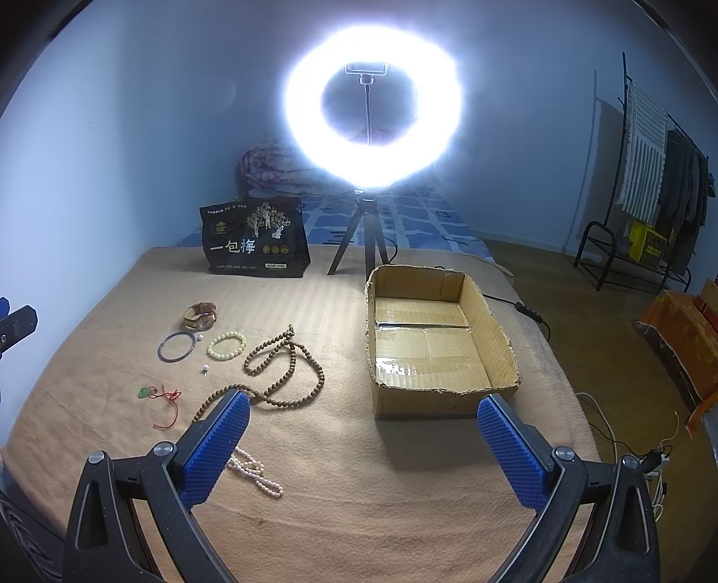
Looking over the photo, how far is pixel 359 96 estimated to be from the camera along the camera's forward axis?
0.352 m

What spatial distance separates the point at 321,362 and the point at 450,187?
162.3 centimetres

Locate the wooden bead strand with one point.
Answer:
(291, 374)

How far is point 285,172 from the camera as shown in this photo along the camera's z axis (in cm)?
110.0

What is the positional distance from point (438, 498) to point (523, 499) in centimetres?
20.7

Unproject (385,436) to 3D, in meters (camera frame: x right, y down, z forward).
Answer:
(0.027, 0.137, 0.282)

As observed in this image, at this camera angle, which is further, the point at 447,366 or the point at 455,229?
the point at 455,229

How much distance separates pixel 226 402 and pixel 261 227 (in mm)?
500

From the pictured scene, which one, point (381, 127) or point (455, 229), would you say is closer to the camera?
point (381, 127)

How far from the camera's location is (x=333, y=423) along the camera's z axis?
0.964ft

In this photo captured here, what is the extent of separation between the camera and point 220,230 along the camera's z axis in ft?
1.716

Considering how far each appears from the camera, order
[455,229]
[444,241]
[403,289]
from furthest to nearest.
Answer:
[455,229] > [444,241] > [403,289]

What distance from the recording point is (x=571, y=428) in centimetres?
27.2

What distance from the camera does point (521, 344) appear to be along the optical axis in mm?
410

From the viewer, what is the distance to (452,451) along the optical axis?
0.265 metres

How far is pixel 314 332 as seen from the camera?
1.370 ft

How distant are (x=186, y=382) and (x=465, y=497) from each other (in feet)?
1.222

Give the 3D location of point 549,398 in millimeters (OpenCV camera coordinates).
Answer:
(270, 124, 316)
